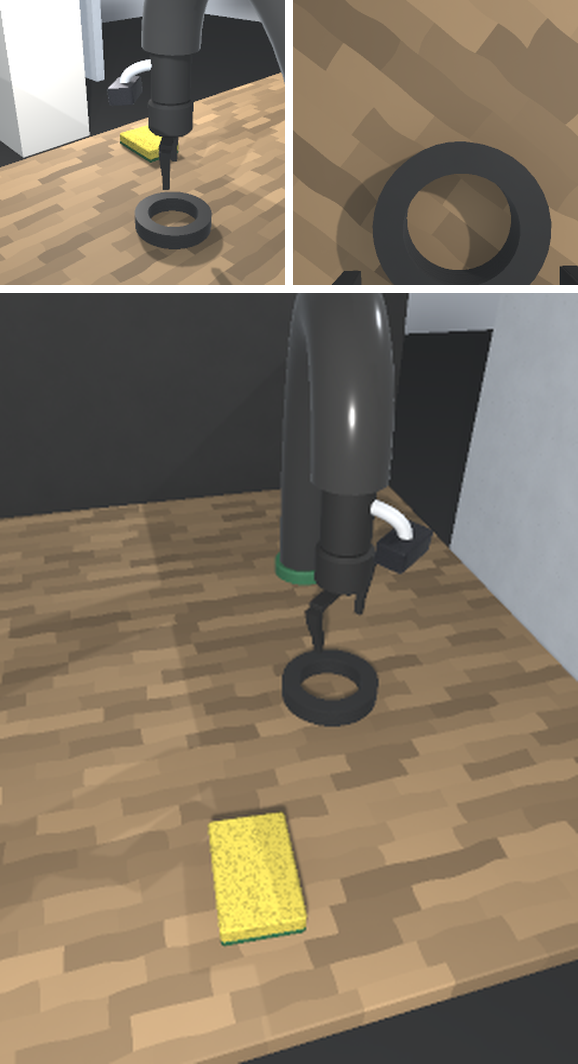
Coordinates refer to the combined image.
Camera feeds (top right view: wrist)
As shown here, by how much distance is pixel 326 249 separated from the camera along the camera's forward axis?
0.20 m

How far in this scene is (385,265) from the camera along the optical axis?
18.1 centimetres

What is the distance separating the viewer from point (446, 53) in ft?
0.66

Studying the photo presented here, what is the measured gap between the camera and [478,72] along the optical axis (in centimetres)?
20.1

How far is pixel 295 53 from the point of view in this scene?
203mm

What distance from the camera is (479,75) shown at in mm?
201
